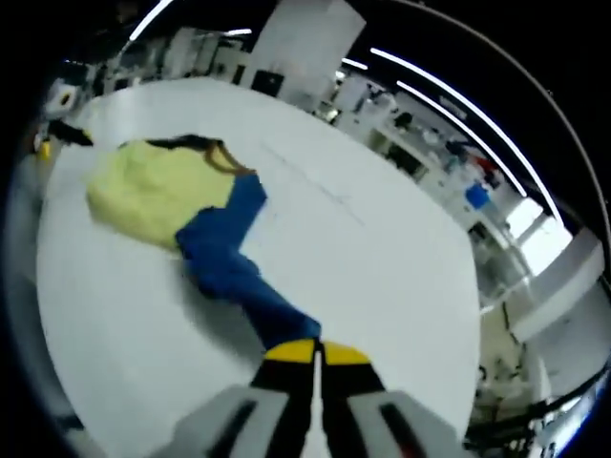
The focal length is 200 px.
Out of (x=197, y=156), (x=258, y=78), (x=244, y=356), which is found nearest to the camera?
(x=244, y=356)

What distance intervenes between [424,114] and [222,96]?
6829 millimetres

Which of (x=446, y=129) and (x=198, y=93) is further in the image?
(x=446, y=129)

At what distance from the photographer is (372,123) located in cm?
196.6

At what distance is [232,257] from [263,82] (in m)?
2.76

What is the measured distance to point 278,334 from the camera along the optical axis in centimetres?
13.6

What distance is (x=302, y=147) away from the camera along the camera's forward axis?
55.5 cm

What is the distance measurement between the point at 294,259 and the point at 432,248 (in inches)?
16.27

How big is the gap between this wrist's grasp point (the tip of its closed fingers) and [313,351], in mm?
34

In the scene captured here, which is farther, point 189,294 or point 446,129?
point 446,129

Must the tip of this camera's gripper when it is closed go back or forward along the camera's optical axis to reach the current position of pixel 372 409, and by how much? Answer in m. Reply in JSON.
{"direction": "back", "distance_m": 0.079}

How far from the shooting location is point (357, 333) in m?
0.23

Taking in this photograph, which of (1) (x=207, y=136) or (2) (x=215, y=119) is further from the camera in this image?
(2) (x=215, y=119)

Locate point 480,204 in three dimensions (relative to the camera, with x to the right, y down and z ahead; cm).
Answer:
(195.1, -48.4, 171.4)

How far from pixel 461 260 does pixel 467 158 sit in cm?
634.0

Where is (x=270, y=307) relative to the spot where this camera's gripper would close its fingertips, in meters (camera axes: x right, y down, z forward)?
(-0.043, -0.010, 0.013)

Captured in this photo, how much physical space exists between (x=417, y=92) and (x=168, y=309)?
279.65 inches

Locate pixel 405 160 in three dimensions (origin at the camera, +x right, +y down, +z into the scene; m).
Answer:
(1.457, -1.365, 2.770)

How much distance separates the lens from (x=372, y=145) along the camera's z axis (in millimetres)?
2330

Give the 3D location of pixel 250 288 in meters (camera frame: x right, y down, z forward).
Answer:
(-0.051, 0.035, 0.154)

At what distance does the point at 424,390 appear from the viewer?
0.671ft

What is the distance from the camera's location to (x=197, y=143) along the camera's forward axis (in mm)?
350

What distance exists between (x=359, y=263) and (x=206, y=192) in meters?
0.27

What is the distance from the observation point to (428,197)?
32.24 inches

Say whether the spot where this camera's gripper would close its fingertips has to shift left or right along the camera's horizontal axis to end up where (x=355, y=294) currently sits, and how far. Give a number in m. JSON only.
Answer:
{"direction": "right", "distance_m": 0.048}

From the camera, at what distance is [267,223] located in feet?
0.97

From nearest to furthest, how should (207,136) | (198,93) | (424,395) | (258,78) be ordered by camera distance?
(424,395), (207,136), (198,93), (258,78)
